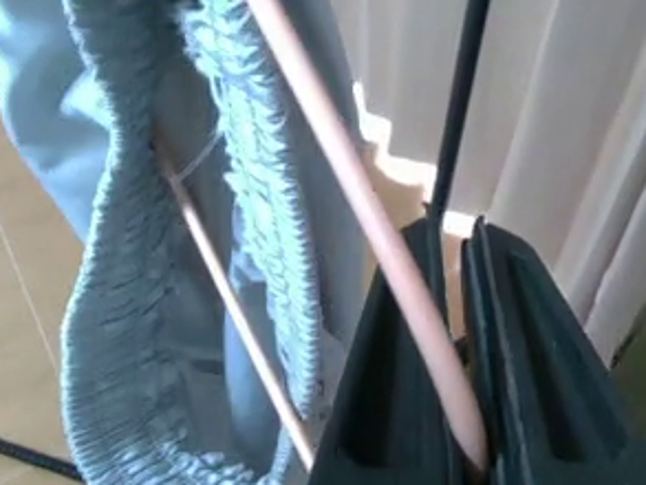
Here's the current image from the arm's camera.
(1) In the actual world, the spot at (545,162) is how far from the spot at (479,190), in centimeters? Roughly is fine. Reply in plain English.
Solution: Measured point to point, the spot at (545,162) and the spot at (479,190) are 19 centimeters apart.
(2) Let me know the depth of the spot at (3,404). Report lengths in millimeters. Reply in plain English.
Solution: In camera coordinates, the spot at (3,404) has a depth of 1198 millimeters.
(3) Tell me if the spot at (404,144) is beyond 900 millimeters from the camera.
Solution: Yes.
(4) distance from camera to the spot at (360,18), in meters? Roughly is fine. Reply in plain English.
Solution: The camera is separated from the spot at (360,18) by 1.27 meters.
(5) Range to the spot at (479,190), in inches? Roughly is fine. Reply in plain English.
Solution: The spot at (479,190) has a depth from the camera of 48 inches.
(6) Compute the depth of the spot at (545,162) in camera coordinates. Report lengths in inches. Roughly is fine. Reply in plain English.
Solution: In this image, the depth of the spot at (545,162) is roughly 41 inches.
